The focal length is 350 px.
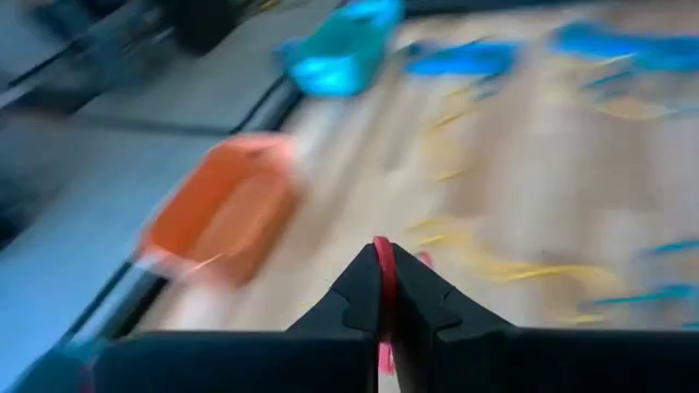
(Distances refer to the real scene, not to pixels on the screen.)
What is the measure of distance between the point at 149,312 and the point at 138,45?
374.7 cm

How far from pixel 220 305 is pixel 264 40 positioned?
306.7 cm

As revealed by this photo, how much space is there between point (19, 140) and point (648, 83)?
4264 mm

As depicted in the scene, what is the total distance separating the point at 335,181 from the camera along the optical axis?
38.4 cm

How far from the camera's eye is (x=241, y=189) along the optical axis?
0.408 meters

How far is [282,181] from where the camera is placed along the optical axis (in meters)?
0.394

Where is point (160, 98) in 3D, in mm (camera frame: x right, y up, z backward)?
(-1545, 811, -2829)

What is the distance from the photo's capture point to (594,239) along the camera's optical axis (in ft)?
0.865

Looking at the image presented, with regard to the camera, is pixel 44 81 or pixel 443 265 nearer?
pixel 443 265

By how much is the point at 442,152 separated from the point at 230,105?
232.7 centimetres

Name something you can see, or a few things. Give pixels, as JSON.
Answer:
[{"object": "red rubber band", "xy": [383, 286]}]

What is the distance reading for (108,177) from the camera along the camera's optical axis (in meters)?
2.266

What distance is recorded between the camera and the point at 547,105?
0.367m

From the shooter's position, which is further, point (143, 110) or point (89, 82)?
point (89, 82)

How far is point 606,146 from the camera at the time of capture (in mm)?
313

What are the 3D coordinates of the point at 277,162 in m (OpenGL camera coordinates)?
(-0.079, 0.040, -0.379)

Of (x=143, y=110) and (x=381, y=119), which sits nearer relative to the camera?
(x=381, y=119)

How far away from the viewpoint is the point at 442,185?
339 millimetres
